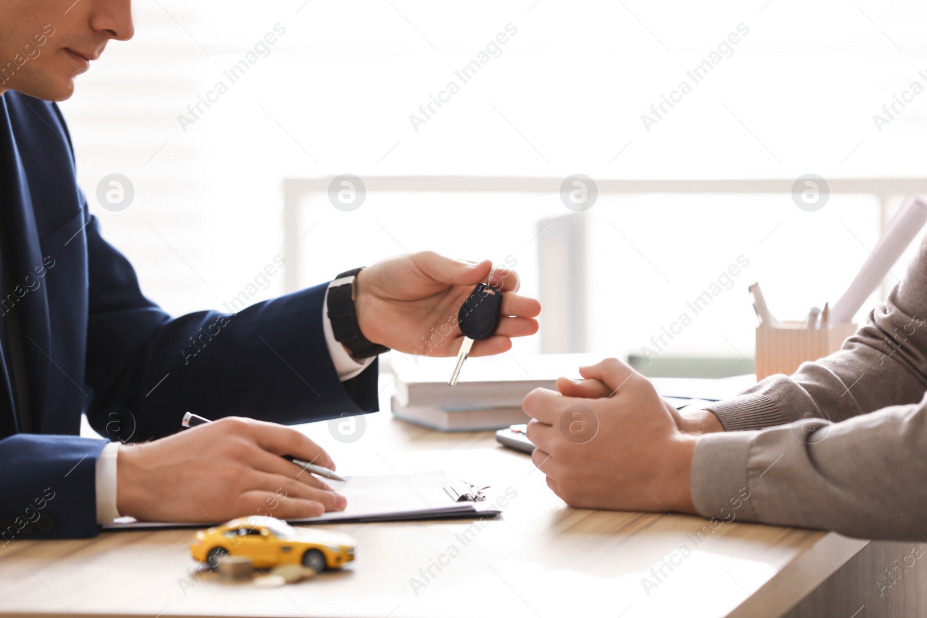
How far would I have to move to get from the pen holder cup at pixel (795, 346) to the silver pen at pixel (299, 463) in a straight line?
[A] 11 in
[B] 23 in
B
What's the real length of the pen holder cup at pixel (795, 346), longest dimension?
[A] 4 in
[B] 9 in
[C] 2 in
A
If you measured the longest edge of the silver pen at pixel (299, 463) and of the clipboard at pixel (381, 501), which would be greater?
[A] the silver pen
[B] the clipboard
B
How far away from the viewer does the silver pen at pixel (299, 463) sit?
[A] 11 in
[B] 24 in
[C] 16 in
[D] 35 in
D
